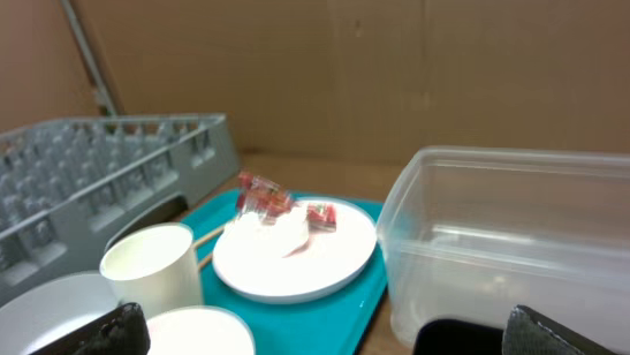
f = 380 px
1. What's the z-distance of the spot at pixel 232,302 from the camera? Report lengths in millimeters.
About 377 millimeters.
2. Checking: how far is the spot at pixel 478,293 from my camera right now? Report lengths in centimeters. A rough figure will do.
About 25 centimeters.
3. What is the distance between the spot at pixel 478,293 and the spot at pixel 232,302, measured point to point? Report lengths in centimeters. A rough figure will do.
About 24 centimeters.
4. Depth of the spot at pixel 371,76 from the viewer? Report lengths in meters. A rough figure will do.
About 0.60 meters.
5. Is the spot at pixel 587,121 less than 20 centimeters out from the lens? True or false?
False.
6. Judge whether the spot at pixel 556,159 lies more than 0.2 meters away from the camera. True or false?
True.
